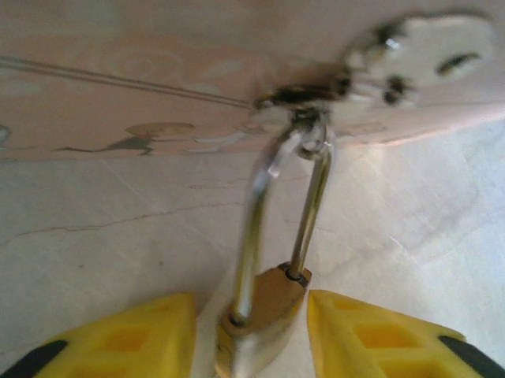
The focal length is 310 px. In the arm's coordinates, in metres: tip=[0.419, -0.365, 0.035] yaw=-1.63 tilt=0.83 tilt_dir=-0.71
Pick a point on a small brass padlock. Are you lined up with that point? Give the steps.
Small brass padlock: at (264, 315)
Spot straight below the gripper: (250, 306)
Error right in the image ≈ -0.004 m
Error up in the image ≈ 0.000 m
Image right, in the arm's axes = (cos(yaw), sin(yaw)) = (cos(-1.63), sin(-1.63)) = (-0.059, -0.998)
Image up, in the arm's axes = (-sin(yaw), cos(yaw)) = (0.998, -0.059)
Move = error right * image right + error up * image up = -0.004 * (-0.059, -0.998) + 0.000 * (0.998, -0.059) = (0.000, 0.004) m
Target = tip + move = (0.419, -0.365) + (0.000, 0.004) = (0.419, -0.361) m
Length of the move = sqrt(0.000^2 + 0.004^2) = 0.004 m
Lined up (within 0.02 m)? 0.004 < 0.02, so yes
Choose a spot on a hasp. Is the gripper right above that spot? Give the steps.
Hasp: at (304, 94)
Spot straight below the gripper: (250, 306)
Error right in the image ≈ -0.015 m (measured parallel to the ground, though from here the point appears right of the landing spot)
Error up in the image ≈ 0.046 m
Image right, in the arm's axes = (cos(yaw), sin(yaw)) = (cos(-1.63), sin(-1.63)) = (-0.059, -0.998)
Image up, in the arm's axes = (-sin(yaw), cos(yaw)) = (0.998, -0.059)
Move = error right * image right + error up * image up = -0.015 * (-0.059, -0.998) + 0.046 * (0.998, -0.059) = (0.047, 0.012) m
Target = tip + move = (0.419, -0.365) + (0.047, 0.012) = (0.466, -0.353) m
Length of the move = sqrt(0.047^2 + 0.012^2) = 0.049 m
Lined up (within 0.02 m)? 0.049 >= 0.02, so no
